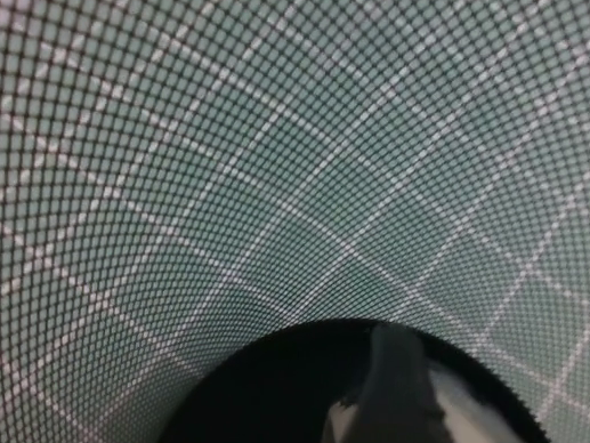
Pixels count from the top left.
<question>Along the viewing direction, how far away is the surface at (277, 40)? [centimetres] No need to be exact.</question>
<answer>about 40 centimetres</answer>
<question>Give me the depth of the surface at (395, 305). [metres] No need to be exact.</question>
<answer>about 0.34 metres</answer>
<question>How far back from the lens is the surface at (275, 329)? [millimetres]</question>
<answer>about 334 millimetres</answer>
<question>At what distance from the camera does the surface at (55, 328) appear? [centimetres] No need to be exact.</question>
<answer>about 33 centimetres</answer>
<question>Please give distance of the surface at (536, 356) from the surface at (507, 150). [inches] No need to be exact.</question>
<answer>about 5 inches</answer>
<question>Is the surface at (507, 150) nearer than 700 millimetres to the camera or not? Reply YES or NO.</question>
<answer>YES</answer>
